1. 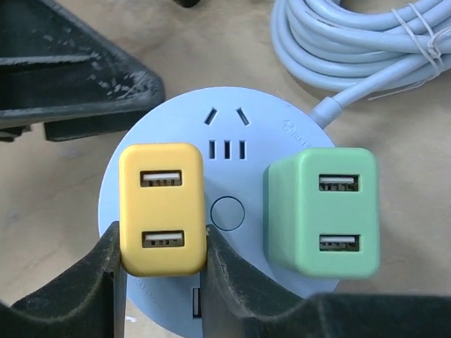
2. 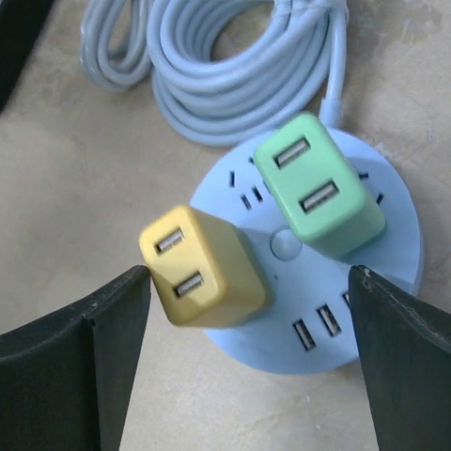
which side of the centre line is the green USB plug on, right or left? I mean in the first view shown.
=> Right
